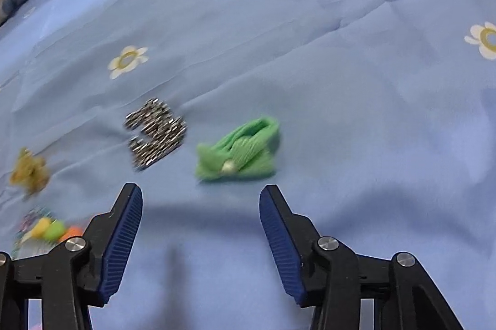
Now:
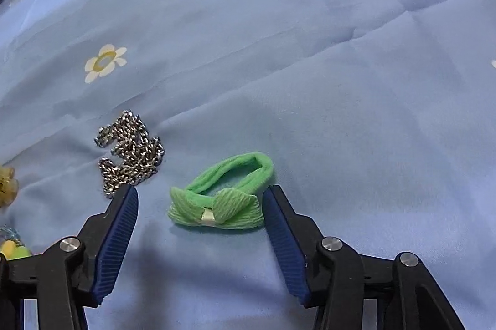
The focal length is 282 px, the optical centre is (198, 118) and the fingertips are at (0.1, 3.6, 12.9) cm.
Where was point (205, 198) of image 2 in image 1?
[225, 153]
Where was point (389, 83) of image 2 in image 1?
[373, 60]
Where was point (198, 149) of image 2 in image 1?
[217, 122]
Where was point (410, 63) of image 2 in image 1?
[390, 44]
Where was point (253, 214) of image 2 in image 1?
[265, 159]
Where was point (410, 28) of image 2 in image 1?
[389, 16]
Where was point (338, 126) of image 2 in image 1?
[332, 94]
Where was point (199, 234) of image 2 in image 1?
[221, 185]
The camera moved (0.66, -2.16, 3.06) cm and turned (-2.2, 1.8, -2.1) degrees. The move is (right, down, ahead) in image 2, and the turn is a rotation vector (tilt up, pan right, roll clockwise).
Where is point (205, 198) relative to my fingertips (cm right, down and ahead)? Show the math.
Same point in image 1: (225, 153)
Lens distortion: small
Without the rotation = (225, 153) rotated by (2.2, -1.8, 2.1) degrees = (215, 143)
Shift in y = 143 − 198 = -55 px
Pixels from centre = 143 − 118 = 25 px
Depth = (focal length × move down − pixels from centre × move ahead) ÷ shift = (282 × (-2.16) − 25 × 3.06) ÷ (-55) = (-609.12 − 76.5) ÷ (-55) = -685.62 ÷ (-55) = 12.5 cm
Right of the camera ≈ 0.3 cm
Down from the camera ≈ 3.7 cm
From the fingertips = (right, down, depth) − fingertips = (0.3, 3.7, 12.5) − (0.1, 3.6, 12.9) = (0.2, 0.1, -0.4) cm
Is that point where the fingertips would close? yes
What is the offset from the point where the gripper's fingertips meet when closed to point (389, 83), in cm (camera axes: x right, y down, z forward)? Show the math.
Same point in image 1: (373, 60)
Lens distortion: too large to triangulate
Depth by eye ≈ 13.0 cm
Right of the camera ≈ 10.7 cm
Down from the camera ≈ -2.0 cm
From the fingertips = (right, down, depth) − fingertips = (10.7, -2.0, 13.0) − (0.1, 3.6, 12.9) = (10.6, -5.6, 0.1) cm
Is that point where the fingertips would close? no
